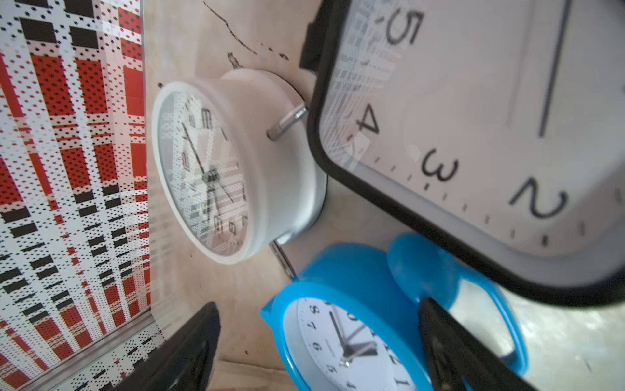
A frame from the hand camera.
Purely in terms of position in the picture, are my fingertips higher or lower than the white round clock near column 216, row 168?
lower

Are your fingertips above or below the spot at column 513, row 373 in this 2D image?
above

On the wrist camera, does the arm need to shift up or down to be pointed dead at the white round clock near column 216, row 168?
up

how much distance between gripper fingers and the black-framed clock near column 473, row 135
8.6 centimeters

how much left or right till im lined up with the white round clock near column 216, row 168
6.1 centimeters to the left

